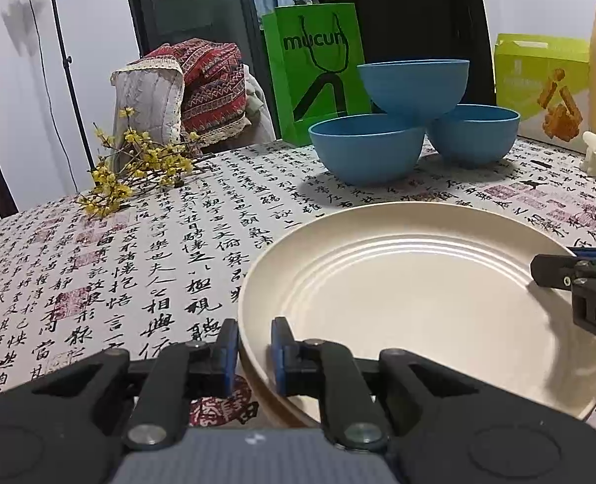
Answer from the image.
- If I'm looking through this camera, how far away is the top bowl at (414,87)? Use a full sentence.
- The depth at the top bowl at (414,87) is 0.393 meters.
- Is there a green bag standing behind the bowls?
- Yes, a green bag stands behind the bowls.
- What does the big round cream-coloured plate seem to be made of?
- It seems to be made of smooth plastic or a similar glossy material.
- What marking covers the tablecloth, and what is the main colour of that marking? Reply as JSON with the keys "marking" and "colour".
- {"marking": "Chinese calligraphy characters", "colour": "black"}
- Is it the spot at pixel (29,75) or the spot at pixel (201,70) that's farther from the camera? Use a full sentence.
- Of the spot at pixel (29,75) and the spot at pixel (201,70), the camera is farther from the spot at pixel (29,75).
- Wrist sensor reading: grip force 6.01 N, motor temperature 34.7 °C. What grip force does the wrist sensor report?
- 6.01 N
- How far away does the spot at pixel (515,206) sit from the point where this was shot? Use a full sentence.
- In this image, the depth of the spot at pixel (515,206) is roughly 0.356 meters.
